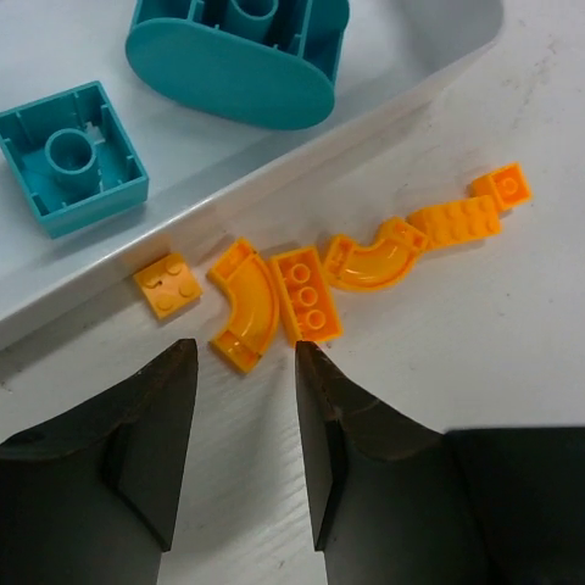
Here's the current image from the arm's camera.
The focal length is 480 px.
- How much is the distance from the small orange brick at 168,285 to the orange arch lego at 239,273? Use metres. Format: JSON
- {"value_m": 0.024}
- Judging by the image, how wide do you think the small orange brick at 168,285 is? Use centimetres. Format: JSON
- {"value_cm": 1.6}
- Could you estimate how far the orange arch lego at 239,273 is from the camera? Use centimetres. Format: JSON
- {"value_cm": 15.7}
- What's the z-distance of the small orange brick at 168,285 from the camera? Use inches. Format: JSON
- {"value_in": 5.8}
